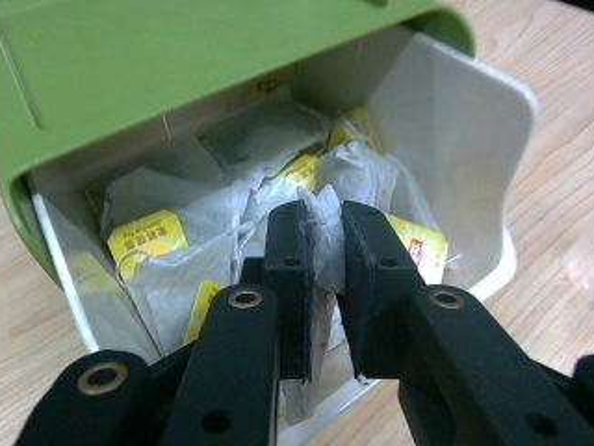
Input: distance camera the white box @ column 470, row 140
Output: 0.145 m.
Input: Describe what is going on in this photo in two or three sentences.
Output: A black two-fingered gripper is pinching a thin, whitish packet above a white container with a green cover. Inside the container are several pale packets with yellow tags, which look like tea bags. The container sits on a light wood-grain surface.
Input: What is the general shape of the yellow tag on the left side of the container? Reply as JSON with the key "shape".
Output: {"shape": "rectangular"}
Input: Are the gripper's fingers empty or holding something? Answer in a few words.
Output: Holding something
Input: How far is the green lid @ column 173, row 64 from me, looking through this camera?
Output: 0.122 m.
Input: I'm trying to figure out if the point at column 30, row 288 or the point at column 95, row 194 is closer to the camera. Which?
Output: The point at column 95, row 194.
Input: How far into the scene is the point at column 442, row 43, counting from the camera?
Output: 0.138 m.
